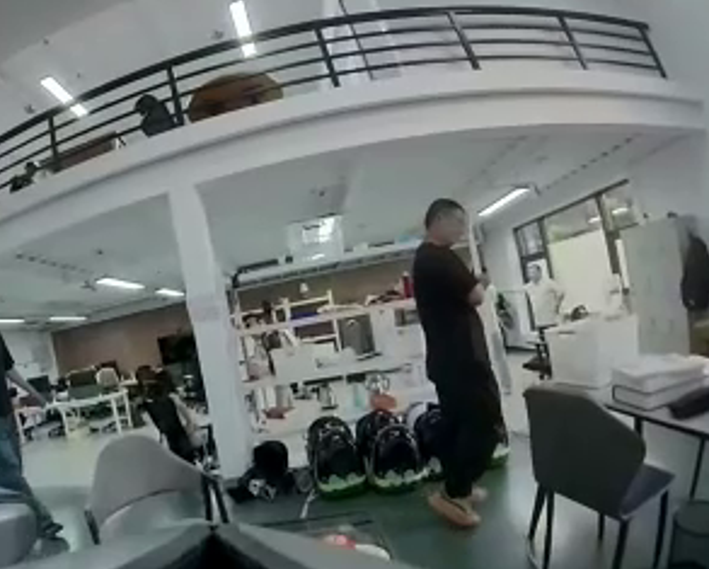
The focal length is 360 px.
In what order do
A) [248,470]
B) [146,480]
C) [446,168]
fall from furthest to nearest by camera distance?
[446,168] → [248,470] → [146,480]

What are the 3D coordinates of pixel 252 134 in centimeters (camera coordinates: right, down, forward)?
(-71.3, -117.9, 271.7)

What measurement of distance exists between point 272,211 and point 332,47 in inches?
78.37

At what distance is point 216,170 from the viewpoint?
8.737ft

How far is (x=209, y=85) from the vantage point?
3.03m

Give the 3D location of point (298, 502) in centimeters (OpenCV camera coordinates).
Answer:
(-26.9, 136.4, 206.0)

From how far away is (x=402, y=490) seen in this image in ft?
6.94

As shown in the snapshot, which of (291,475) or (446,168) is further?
(446,168)

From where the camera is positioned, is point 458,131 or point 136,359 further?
point 136,359

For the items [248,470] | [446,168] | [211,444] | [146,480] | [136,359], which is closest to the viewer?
[146,480]

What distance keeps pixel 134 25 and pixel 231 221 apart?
11.169ft

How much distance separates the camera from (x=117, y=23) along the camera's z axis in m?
4.04

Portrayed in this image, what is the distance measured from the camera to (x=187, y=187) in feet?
8.60

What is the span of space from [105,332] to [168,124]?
4.44 m

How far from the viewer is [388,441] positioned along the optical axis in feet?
7.14

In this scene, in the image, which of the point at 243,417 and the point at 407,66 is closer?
the point at 243,417

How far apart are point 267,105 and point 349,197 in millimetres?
1774

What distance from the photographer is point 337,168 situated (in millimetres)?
3717

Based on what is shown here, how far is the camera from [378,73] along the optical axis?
3.23m

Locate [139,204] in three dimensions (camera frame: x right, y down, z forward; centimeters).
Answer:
(-170.8, -73.0, 265.2)

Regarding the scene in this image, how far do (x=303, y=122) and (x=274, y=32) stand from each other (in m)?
1.10

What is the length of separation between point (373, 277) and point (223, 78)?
4873 mm

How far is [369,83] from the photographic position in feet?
9.16
